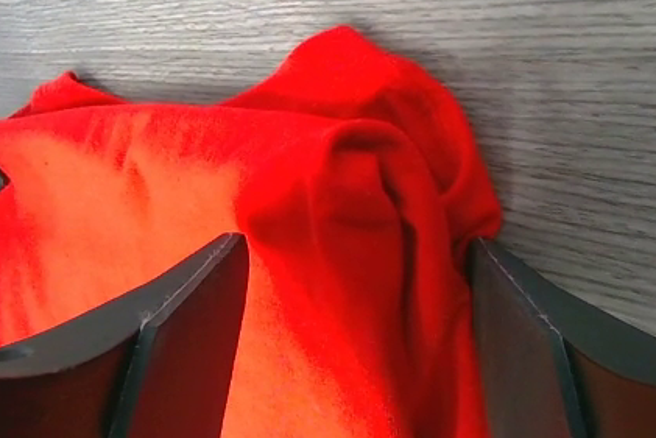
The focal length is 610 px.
the red t-shirt at pixel x=348, y=195 left-right offset - Left: 0.1 cm.
the red t-shirt at pixel x=348, y=195 distance from lens - 13.6 cm.
